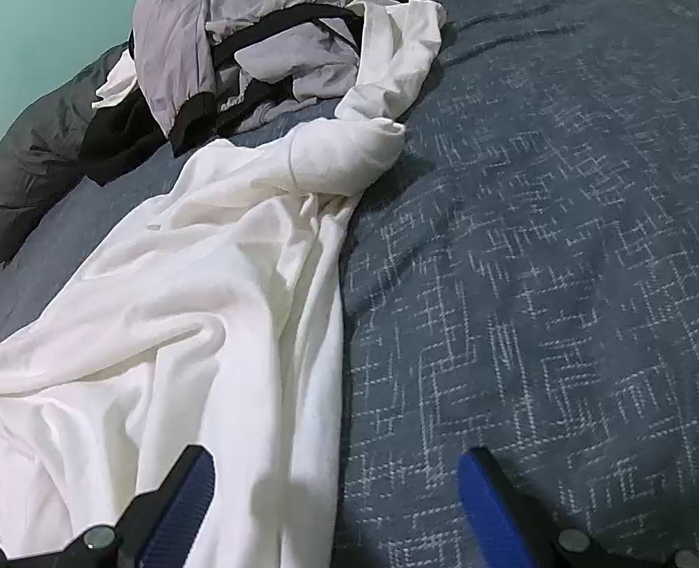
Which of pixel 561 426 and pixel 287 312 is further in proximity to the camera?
pixel 287 312

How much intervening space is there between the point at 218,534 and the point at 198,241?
17.1cm

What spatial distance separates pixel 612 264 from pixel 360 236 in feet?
0.405

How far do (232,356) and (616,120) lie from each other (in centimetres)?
23.4

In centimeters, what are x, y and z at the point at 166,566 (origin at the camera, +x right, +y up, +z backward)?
(-3.9, -5.9, -6.9)

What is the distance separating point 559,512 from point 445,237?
12.7 cm

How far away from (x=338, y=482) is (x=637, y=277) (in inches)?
5.36

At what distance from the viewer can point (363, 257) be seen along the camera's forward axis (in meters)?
0.208

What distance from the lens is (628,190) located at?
16.0cm

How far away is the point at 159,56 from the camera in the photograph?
18.68 inches

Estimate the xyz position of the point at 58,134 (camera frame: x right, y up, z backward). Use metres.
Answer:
(-0.577, 0.326, -0.680)

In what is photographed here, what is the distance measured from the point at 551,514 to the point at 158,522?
0.354 ft

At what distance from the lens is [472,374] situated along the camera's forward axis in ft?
0.473

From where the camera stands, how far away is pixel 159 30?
0.475 m

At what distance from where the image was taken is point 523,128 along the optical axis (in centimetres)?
22.0

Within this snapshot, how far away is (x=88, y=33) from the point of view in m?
0.841

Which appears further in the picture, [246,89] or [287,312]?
[246,89]

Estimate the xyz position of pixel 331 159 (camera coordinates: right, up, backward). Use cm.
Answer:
(-0.9, 6.3, -20.8)

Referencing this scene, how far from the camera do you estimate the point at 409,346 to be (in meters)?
0.164

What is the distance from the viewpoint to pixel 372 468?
0.452ft

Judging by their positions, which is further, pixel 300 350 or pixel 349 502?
pixel 300 350

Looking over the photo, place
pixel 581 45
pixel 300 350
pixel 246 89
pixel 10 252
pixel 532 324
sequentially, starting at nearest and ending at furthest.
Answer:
pixel 532 324, pixel 300 350, pixel 581 45, pixel 246 89, pixel 10 252

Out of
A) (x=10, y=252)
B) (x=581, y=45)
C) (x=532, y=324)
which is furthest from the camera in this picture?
(x=10, y=252)
